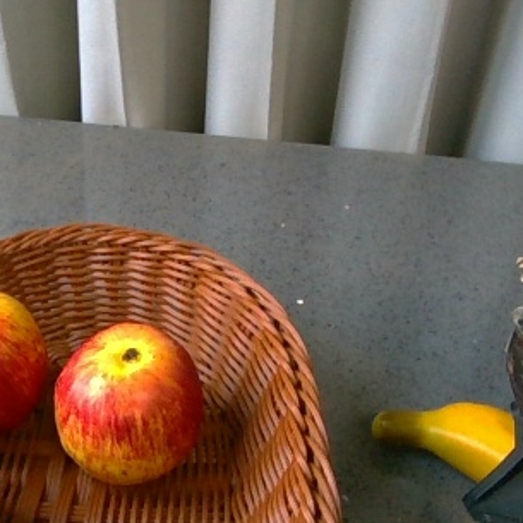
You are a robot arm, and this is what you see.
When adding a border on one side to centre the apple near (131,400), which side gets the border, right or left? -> Left.
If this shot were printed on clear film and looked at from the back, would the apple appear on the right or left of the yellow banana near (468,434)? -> Right.
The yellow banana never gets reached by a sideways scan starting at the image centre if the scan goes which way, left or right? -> Left.
